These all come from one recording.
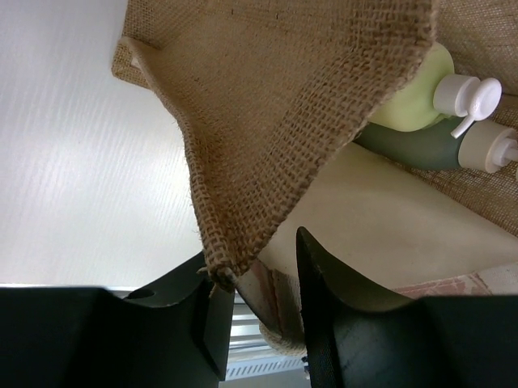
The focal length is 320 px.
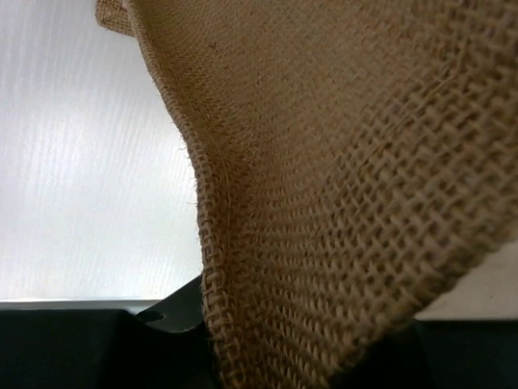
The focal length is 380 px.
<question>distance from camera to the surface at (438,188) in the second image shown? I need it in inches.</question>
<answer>The surface at (438,188) in the second image shown sits about 2.1 inches away.</answer>
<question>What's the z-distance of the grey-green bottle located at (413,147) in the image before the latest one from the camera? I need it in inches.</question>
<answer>I'd say 12.5 inches.</answer>
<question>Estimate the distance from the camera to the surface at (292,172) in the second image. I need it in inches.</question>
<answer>That's 3.3 inches.</answer>
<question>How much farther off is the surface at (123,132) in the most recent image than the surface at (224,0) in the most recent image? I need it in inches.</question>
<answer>Just about 4.5 inches.</answer>
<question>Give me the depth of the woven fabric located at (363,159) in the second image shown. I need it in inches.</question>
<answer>I'd say 2.7 inches.</answer>
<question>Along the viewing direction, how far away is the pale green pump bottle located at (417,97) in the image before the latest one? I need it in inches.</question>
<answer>About 10.0 inches.</answer>
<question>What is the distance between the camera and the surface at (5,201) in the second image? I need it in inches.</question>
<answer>Roughly 9.8 inches.</answer>
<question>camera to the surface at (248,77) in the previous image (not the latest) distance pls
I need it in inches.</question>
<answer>The camera is 5.3 inches from the surface at (248,77) in the previous image (not the latest).</answer>
